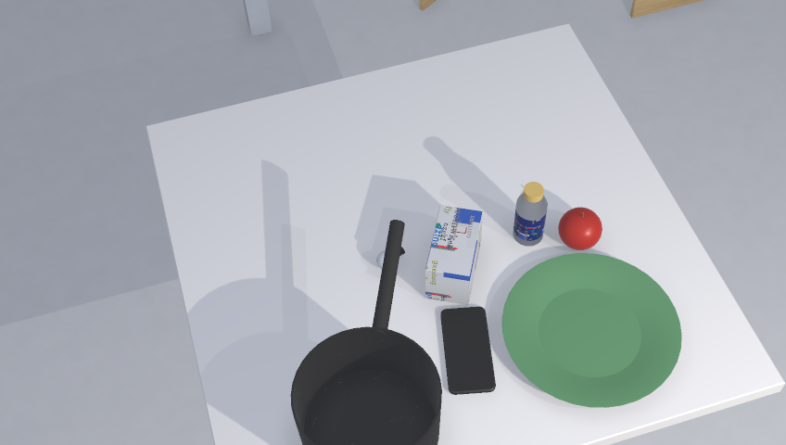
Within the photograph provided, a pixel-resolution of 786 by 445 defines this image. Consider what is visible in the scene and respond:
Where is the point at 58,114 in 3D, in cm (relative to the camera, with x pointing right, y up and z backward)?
(-97.4, 31.5, -294.3)

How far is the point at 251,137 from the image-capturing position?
175.6 cm

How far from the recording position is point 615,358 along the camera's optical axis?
147.5 centimetres

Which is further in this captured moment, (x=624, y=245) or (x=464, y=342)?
(x=624, y=245)

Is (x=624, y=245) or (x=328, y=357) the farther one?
(x=624, y=245)

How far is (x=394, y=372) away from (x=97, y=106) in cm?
180.9

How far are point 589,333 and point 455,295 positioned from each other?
0.675 feet

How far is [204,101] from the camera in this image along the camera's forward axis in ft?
9.694

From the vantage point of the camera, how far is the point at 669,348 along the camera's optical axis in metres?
1.468

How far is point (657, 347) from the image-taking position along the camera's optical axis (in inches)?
58.07

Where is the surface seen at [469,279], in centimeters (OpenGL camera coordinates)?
(11.2, -8.4, -148.2)

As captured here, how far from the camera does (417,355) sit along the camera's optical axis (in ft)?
4.559

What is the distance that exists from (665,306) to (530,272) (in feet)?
0.674

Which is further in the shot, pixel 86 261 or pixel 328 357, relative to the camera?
pixel 86 261

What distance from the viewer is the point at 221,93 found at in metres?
2.973

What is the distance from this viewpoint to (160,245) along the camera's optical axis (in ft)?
8.707

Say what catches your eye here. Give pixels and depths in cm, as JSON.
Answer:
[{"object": "box", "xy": [453, 255], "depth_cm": 149.9}, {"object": "phone", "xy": [467, 350], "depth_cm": 148.5}]

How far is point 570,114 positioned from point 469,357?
20.46 inches
